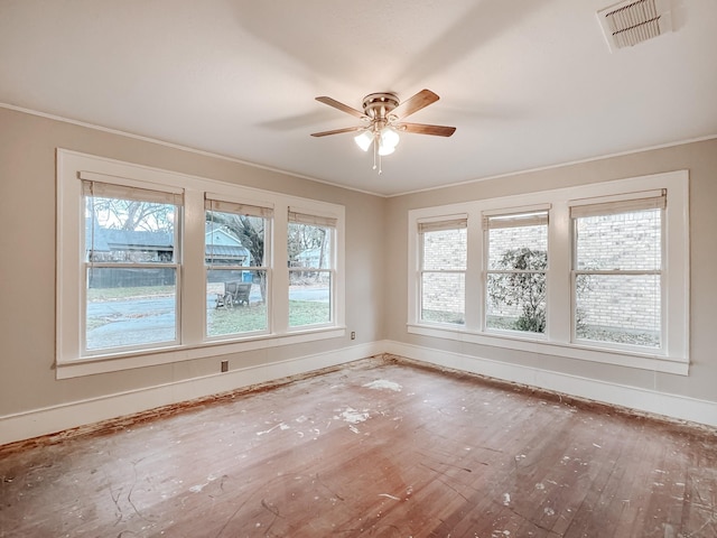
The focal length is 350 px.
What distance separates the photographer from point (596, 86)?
243 cm

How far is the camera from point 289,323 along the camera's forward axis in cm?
465

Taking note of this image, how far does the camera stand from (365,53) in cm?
209

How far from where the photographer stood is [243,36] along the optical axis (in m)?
1.96

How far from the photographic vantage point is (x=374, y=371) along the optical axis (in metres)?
4.91

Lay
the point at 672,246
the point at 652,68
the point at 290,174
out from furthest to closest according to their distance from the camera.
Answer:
the point at 290,174
the point at 672,246
the point at 652,68

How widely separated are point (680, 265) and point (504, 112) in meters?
2.35

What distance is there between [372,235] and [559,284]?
276 centimetres

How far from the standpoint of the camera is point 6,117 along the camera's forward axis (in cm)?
278

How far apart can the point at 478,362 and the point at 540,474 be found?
2.40 meters

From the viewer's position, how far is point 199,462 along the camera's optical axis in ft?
8.34

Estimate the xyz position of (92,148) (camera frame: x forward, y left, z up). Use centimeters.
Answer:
(317, 239, 108)

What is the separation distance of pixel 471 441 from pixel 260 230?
324 cm

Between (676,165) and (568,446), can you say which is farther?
(676,165)

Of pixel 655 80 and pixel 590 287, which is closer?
pixel 655 80

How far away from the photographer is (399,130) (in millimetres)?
2752

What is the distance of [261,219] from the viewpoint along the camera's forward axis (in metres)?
4.43

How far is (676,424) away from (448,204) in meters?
3.44

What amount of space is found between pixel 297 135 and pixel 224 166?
3.91ft

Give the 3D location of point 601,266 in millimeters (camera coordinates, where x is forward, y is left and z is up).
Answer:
(3906, -2678, 31)

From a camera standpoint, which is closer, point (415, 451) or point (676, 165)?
point (415, 451)

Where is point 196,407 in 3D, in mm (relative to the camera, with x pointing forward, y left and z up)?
(3562, 1630, -1393)

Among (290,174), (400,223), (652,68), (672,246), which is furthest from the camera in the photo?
(400,223)
